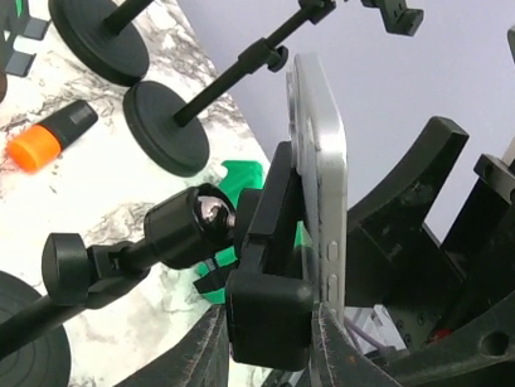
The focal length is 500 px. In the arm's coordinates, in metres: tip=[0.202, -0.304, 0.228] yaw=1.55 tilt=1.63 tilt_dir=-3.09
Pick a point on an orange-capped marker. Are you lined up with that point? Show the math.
Orange-capped marker: pixel (34, 148)
Going straight down, the gripper lands at: (270, 317)
Gap right in the image: about -0.048 m
Gap up in the image: about 0.219 m
Image right, in the arm's axes = (cos(yaw), sin(yaw)) = (cos(1.55), sin(1.55)) = (0.021, 1.000)
Image up, in the arm's axes = (-sin(yaw), cos(yaw)) = (-1.000, 0.021)
Move = gap right * image right + gap up * image up = -0.048 * (0.021, 1.000) + 0.219 * (-1.000, 0.021) = (-0.220, -0.043) m
Goal = tip + move = (0.202, -0.304) + (-0.220, -0.043) = (-0.018, -0.347) m
Length of the move = sqrt((-0.220)^2 + (-0.043)^2) = 0.224 m
Lined up (within 0.02 m)? 0.224 >= 0.02, so no
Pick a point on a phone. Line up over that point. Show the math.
Phone: pixel (317, 112)
Going straight down, the gripper lands at: (270, 317)
Gap right in the image: about -0.033 m, after correcting for the viewing angle (in raw pixels, the point is right of the landing spot)
Gap up in the image: about 0.028 m
Image right, in the arm's axes = (cos(yaw), sin(yaw)) = (cos(1.55), sin(1.55)) = (0.021, 1.000)
Image up, in the arm's axes = (-sin(yaw), cos(yaw)) = (-1.000, 0.021)
Move = gap right * image right + gap up * image up = -0.033 * (0.021, 1.000) + 0.028 * (-1.000, 0.021) = (-0.029, -0.032) m
Goal = tip + move = (0.202, -0.304) + (-0.029, -0.032) = (0.173, -0.336) m
Length of the move = sqrt((-0.029)^2 + (-0.032)^2) = 0.043 m
Lined up before the move (within 0.02 m)? 0.043 >= 0.02, so no
